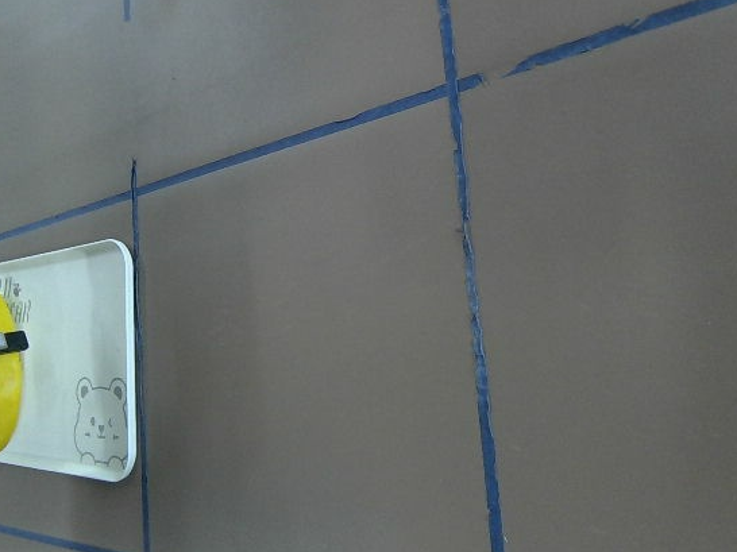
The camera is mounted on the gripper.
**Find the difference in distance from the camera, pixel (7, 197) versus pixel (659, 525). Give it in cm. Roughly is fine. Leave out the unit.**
48

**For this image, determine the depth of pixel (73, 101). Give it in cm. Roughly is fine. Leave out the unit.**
78

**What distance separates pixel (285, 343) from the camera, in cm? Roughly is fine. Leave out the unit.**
56

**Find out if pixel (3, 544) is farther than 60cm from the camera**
yes

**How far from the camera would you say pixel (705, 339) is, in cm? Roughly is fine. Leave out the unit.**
37

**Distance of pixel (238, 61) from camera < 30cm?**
no

